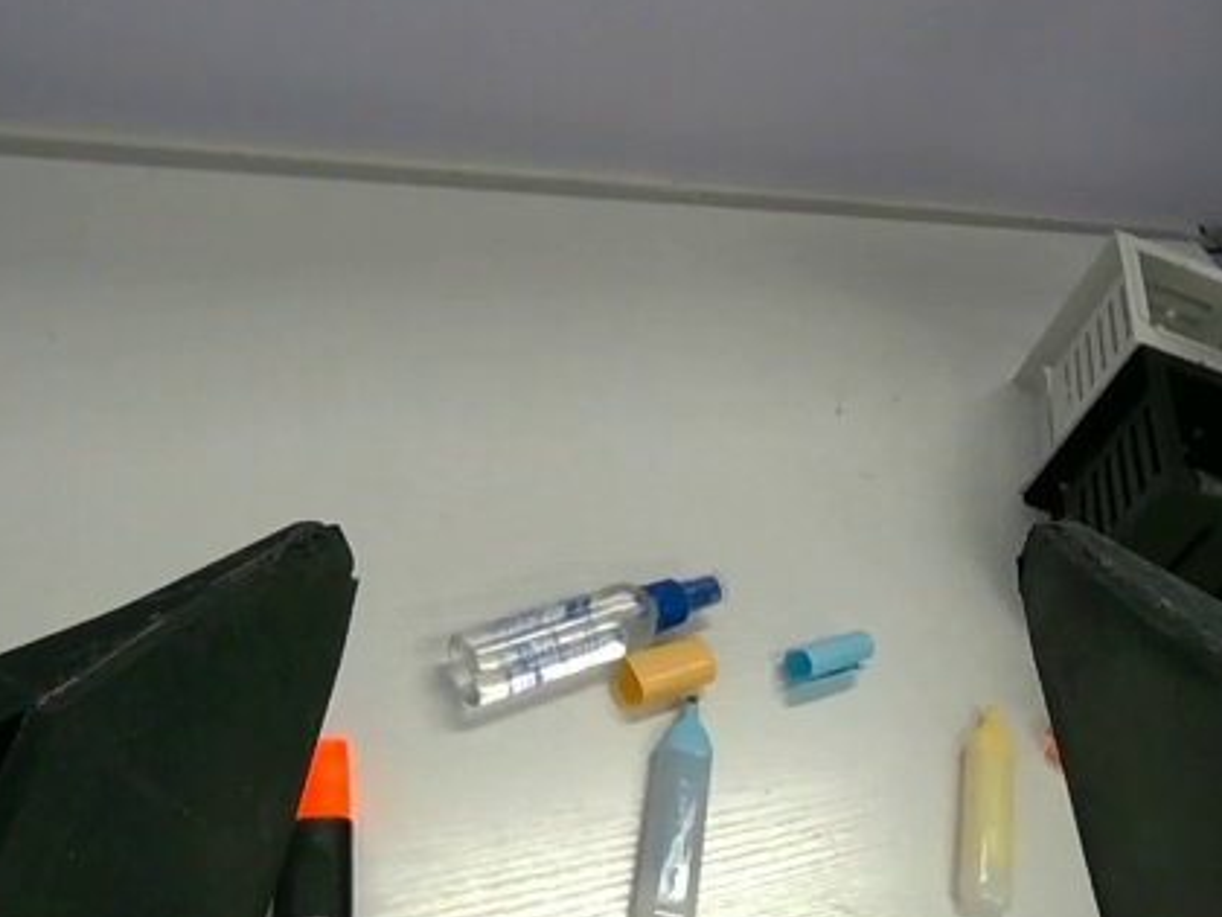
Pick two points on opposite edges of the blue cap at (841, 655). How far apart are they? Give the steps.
Physical size ≈ 4.6 cm
Edges: (785, 669), (875, 647)
Apparent size = √((875 - 785)² + (669 - 647)²) = 93 px
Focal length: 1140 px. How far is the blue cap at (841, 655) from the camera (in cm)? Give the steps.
Distance = focal length × physical size / apparent size = 1140 × 4.6 / 93 = 56.4 cm
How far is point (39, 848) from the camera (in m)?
0.08
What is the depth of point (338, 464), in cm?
53.3
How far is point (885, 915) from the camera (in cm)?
47.0
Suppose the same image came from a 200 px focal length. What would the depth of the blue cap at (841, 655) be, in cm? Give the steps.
Distance = focal length × physical size / apparent size = 200 × 4.6 / 93 = 9.9 cm
